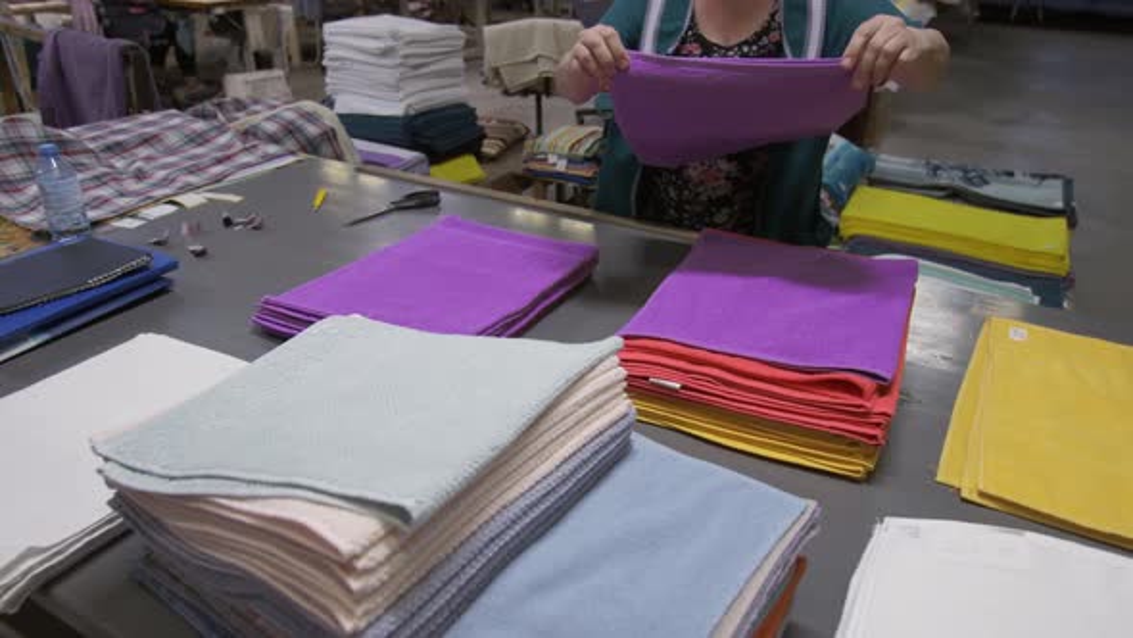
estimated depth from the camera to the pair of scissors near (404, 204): 189 cm.
